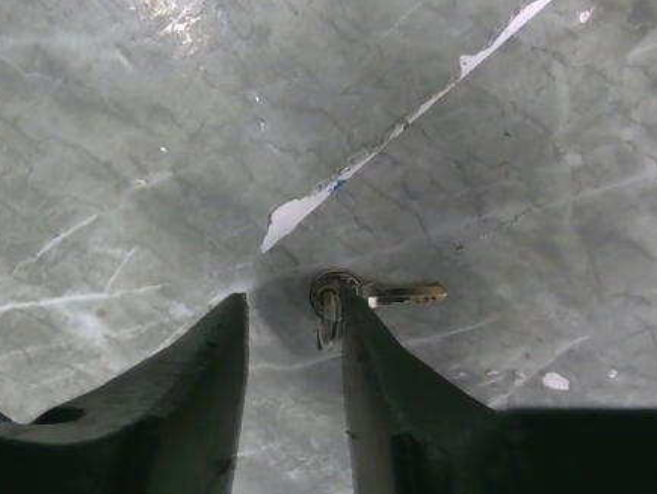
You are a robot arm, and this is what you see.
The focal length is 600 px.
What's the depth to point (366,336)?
11.3 cm

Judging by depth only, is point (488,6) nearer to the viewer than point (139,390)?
nope

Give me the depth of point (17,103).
13.7 cm

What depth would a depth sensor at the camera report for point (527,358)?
16.4 cm

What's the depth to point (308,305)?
15.9 cm

